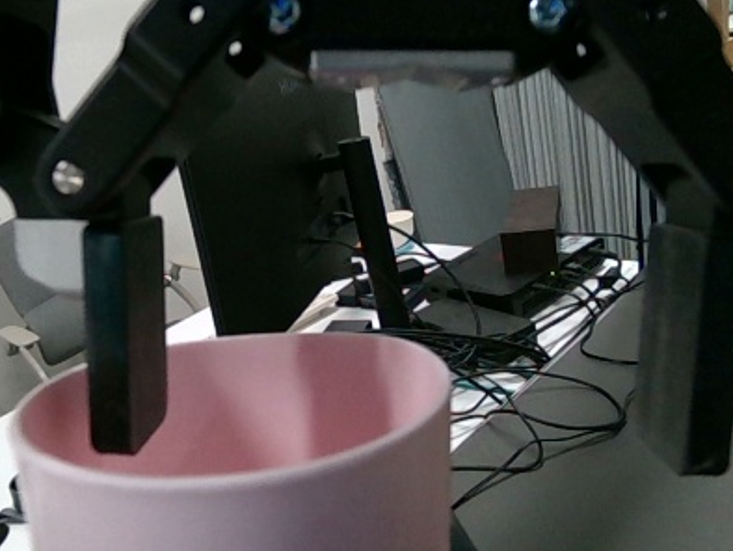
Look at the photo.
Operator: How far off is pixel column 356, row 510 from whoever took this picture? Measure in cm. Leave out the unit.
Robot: 8.9
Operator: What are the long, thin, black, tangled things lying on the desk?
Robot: Cables
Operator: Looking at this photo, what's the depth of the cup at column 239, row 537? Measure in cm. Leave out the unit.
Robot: 8.3
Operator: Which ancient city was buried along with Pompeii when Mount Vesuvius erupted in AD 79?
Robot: Herculaneum
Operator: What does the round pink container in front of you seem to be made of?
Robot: Probably plastic
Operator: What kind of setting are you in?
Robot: You seem to be in an office or lab, at a desk with electronic equipment on it.
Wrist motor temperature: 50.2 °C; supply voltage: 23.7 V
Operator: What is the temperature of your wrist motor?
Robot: 50.2 °C
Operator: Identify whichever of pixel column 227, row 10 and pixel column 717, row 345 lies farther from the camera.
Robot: pixel column 717, row 345
